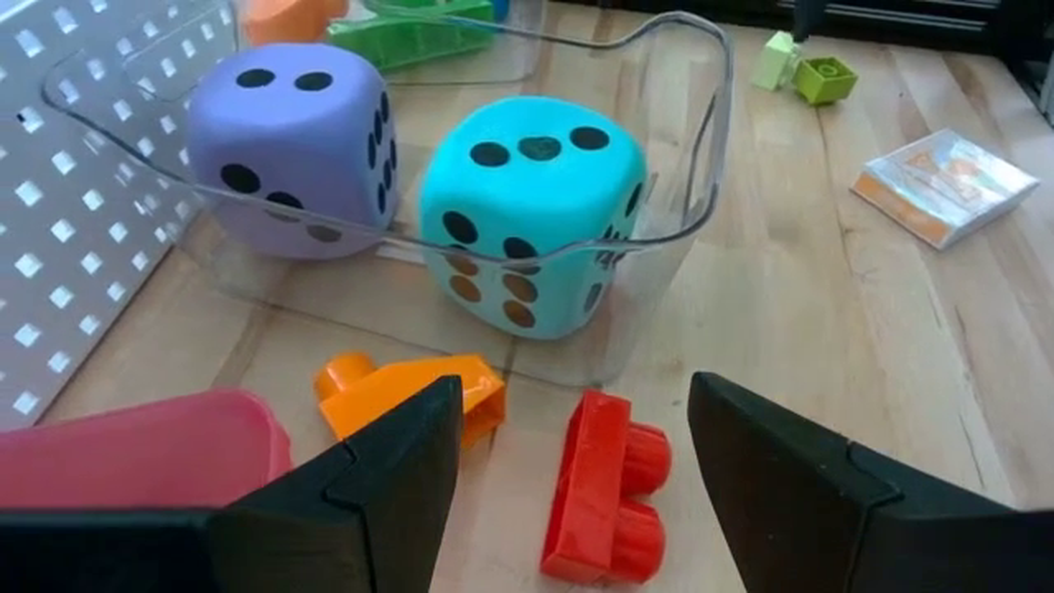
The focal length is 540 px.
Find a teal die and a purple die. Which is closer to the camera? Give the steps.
Teal die: pixel (532, 188), depth ≈ 20.4 cm
Purple die: pixel (290, 126), depth ≈ 22.5 cm
Depths: 20.4 < 22.5
Answer: teal die
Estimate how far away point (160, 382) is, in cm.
23.9
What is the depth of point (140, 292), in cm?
26.9
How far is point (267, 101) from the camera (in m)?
0.23
